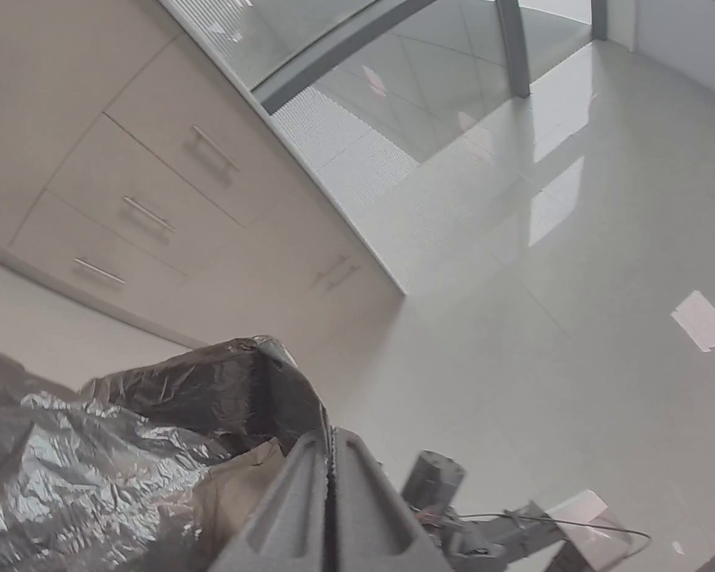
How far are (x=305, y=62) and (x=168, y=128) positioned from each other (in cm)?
66.0

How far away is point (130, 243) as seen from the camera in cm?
66.8

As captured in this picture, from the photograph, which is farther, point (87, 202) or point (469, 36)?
point (469, 36)

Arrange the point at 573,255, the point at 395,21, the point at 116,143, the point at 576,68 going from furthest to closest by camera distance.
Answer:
1. the point at 576,68
2. the point at 573,255
3. the point at 395,21
4. the point at 116,143

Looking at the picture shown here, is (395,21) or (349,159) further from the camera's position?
(349,159)

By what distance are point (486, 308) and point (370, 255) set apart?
526 mm

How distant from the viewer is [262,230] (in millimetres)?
841

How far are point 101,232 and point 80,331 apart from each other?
34.6 centimetres

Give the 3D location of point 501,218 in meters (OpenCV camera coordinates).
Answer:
(0.657, -0.299, 1.373)

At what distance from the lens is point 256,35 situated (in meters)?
0.895

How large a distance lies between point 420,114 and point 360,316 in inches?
39.97

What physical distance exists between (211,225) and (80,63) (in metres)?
0.475

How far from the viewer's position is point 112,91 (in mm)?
426

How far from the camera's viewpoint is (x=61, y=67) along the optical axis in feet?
1.118

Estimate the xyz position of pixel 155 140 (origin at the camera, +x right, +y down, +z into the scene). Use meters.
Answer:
(-0.412, -0.300, 0.537)

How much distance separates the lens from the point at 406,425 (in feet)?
3.912

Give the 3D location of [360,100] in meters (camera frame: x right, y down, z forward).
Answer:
(0.027, -0.792, 1.236)

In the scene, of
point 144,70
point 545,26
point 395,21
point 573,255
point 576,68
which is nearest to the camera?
point 144,70

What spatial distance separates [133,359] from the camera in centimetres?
85.3

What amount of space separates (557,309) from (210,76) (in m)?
1.313

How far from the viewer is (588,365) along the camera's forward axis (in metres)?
0.990

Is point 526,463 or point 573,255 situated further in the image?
point 573,255

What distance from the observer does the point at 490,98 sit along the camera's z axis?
1.549 metres
